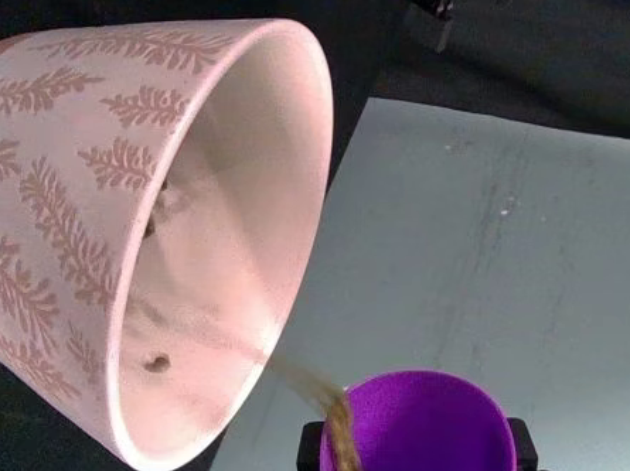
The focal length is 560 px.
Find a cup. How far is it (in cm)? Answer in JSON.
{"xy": [126, 176], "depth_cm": 11.0}
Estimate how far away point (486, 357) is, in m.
0.749
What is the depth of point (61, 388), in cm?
12.6
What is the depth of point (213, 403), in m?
0.192
